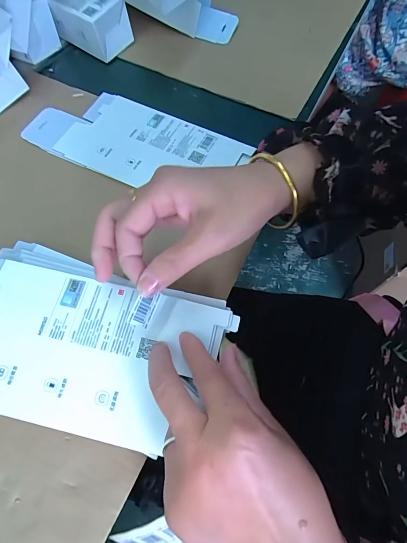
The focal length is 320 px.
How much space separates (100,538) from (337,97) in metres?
1.31

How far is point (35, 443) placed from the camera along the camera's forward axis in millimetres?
270

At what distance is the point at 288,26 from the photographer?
0.70 metres

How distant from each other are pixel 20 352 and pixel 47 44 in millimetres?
468

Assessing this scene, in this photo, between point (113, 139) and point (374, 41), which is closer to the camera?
point (113, 139)

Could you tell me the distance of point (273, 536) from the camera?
0.17m

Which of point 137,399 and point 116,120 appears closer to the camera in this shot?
point 137,399

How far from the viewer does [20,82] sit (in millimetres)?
436

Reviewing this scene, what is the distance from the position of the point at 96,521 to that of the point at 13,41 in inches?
21.20

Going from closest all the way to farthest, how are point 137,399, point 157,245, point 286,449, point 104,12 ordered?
point 286,449 → point 137,399 → point 157,245 → point 104,12

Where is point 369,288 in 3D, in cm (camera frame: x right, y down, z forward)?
(47.9, 5.0, 92.9)

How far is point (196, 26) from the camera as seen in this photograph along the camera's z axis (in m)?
0.50

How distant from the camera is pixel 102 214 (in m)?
0.24

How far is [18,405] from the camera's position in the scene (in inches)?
9.80

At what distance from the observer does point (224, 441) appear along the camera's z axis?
172 mm

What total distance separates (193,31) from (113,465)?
599 mm

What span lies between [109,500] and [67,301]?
0.531ft

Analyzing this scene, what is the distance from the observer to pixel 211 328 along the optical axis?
271 mm

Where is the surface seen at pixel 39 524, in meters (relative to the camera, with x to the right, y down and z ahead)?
(-0.124, 0.191, 0.243)

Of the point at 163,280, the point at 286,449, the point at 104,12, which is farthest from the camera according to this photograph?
the point at 104,12

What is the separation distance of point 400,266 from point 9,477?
89.9 cm

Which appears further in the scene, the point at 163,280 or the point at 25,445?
the point at 25,445

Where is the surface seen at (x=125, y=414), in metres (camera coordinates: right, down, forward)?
(-0.060, 0.109, 0.245)
